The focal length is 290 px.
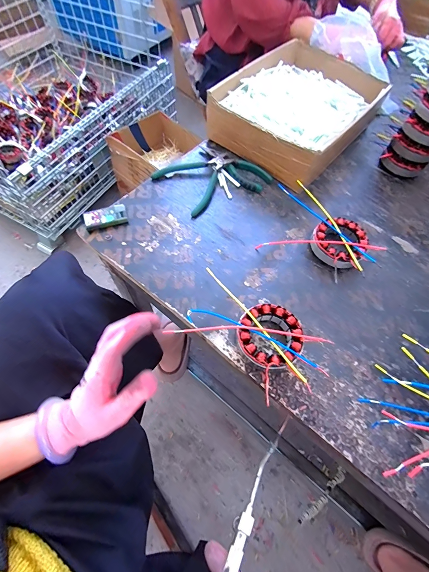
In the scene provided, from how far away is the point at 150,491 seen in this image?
0.45m

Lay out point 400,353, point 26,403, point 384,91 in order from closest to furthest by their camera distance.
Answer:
1. point 26,403
2. point 400,353
3. point 384,91

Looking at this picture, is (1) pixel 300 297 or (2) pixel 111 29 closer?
(1) pixel 300 297

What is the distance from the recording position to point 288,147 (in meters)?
0.48

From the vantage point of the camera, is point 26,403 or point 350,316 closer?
point 26,403

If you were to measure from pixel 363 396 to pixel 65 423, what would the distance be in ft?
1.17

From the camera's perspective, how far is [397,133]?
0.55 meters

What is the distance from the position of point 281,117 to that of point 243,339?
1.331 ft

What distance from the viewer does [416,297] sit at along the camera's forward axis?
44.7cm

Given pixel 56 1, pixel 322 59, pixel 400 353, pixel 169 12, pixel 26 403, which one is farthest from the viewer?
pixel 56 1

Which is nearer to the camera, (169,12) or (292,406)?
(292,406)

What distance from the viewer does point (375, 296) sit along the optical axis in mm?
445

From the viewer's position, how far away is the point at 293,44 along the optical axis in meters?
0.61

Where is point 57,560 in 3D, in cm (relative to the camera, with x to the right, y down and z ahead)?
(-16.2, 28.5, 29.8)

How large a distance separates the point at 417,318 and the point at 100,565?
512 mm

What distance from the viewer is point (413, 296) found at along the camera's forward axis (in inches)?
17.63

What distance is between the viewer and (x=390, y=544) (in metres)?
0.57

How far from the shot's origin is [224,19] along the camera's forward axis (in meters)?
0.80

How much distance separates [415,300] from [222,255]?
0.31 metres

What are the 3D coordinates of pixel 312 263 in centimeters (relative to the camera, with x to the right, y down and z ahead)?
(16.1, -3.8, 47.2)

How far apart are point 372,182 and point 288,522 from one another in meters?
0.84

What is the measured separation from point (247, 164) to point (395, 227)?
0.30 metres

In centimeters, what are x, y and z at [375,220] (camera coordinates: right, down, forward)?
(29.5, -11.9, 52.5)
